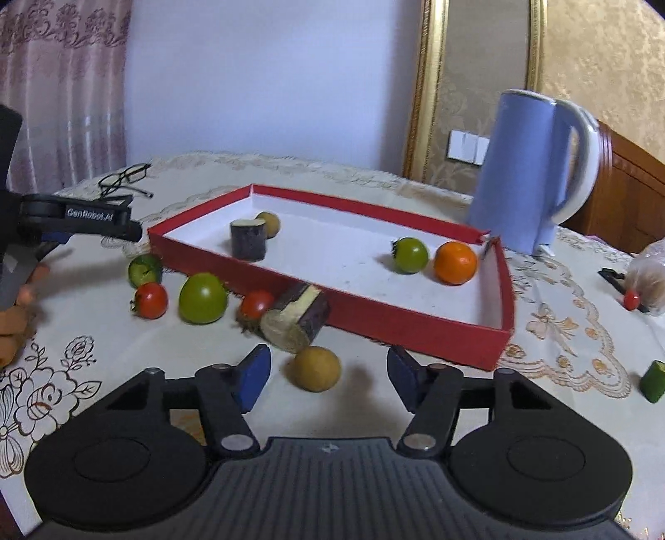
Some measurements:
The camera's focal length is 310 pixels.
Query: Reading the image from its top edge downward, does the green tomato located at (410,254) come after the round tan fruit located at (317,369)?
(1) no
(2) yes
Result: 1
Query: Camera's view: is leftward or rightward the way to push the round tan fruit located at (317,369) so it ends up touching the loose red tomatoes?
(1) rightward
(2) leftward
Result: 2
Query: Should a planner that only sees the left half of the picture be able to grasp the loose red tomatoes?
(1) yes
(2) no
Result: 1
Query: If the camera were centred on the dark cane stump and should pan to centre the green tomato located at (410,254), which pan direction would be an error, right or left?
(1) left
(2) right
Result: 1
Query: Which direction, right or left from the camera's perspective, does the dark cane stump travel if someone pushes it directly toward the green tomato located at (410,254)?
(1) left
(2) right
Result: 2
